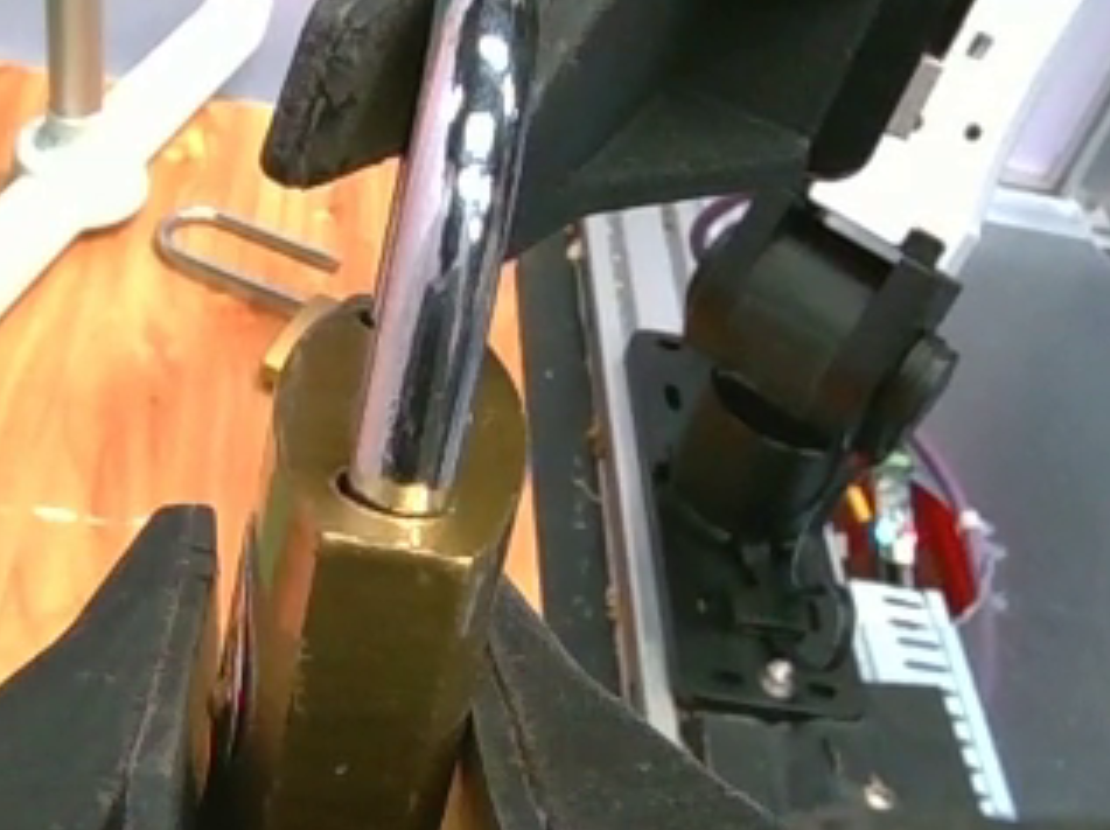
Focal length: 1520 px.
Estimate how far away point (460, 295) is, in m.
0.084
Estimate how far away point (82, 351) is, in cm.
60.6
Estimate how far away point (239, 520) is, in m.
0.552
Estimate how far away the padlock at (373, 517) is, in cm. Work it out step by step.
Real span ≈ 1.5 cm
Edges: (265, 496), (505, 544)
Span in the image = sqrt((505 - 265)^2 + (544 - 496)^2) = 245 px
Distance from the camera = focal length * real span / span in the image = 1520 * 1.5 / 245 = 9.3 cm
